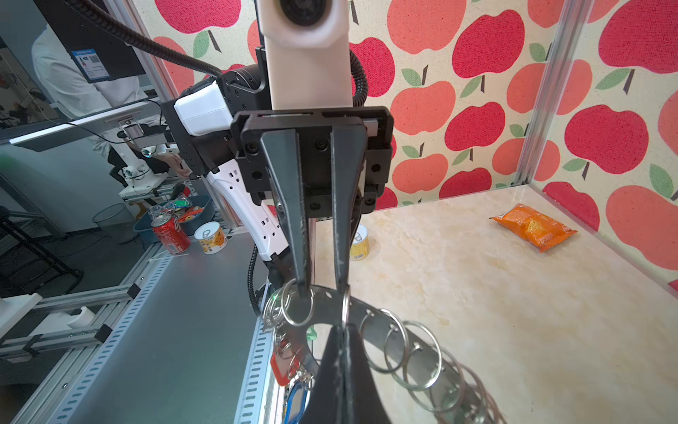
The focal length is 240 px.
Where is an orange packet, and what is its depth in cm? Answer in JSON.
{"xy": [537, 228], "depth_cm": 57.0}
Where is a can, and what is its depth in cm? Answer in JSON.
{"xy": [166, 225], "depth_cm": 71.1}
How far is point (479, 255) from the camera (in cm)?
58.9
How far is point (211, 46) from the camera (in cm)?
57.9
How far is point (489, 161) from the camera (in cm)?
79.6
